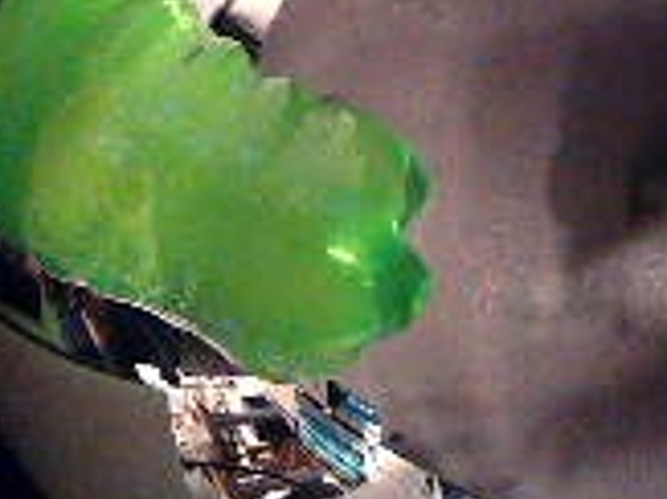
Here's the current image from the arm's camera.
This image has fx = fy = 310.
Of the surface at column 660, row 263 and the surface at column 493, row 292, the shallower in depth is the surface at column 660, row 263.
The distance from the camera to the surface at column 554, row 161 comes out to 154 mm.
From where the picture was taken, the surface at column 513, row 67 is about 175 mm away.
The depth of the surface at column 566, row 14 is 133 mm.
